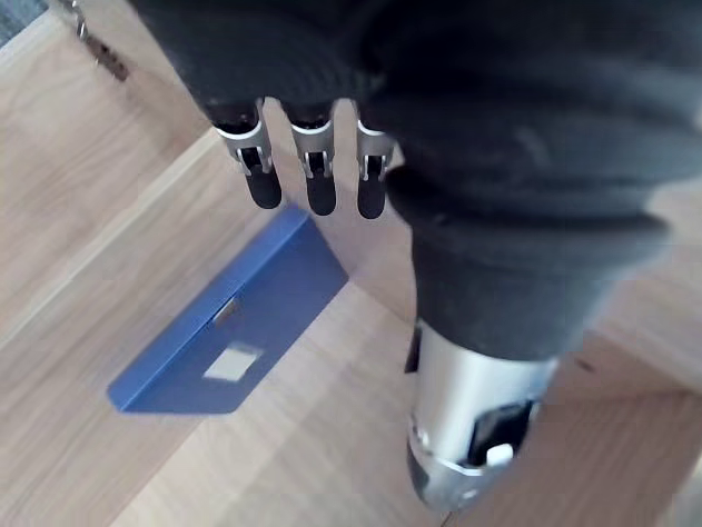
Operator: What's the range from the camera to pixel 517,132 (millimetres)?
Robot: I'd estimate 42 millimetres.
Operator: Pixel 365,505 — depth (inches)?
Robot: Roughly 18.0 inches.
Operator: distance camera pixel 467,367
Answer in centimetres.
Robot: About 10.4 centimetres.
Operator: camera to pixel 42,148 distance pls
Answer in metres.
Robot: Maybe 0.542 metres.
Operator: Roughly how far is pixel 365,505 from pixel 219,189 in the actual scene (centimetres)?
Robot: I'd say 44.8 centimetres.
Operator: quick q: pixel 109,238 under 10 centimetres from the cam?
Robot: no
